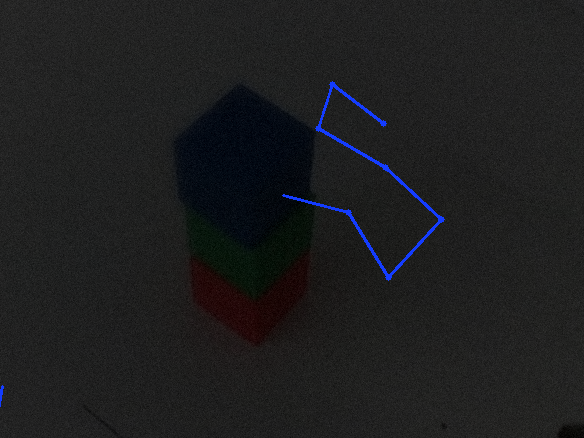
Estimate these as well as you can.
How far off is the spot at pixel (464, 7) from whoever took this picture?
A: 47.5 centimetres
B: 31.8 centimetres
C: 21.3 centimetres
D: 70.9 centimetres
D

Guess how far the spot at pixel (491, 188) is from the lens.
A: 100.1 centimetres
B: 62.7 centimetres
B

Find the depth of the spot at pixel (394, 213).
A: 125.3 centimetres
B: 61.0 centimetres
B

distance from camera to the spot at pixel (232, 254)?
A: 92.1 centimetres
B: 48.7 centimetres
B

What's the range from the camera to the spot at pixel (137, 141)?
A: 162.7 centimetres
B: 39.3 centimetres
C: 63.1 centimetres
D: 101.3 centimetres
C

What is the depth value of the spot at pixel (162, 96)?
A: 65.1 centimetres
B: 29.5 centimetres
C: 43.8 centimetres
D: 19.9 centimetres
A

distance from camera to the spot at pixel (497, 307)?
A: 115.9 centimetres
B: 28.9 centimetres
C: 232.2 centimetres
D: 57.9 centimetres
D

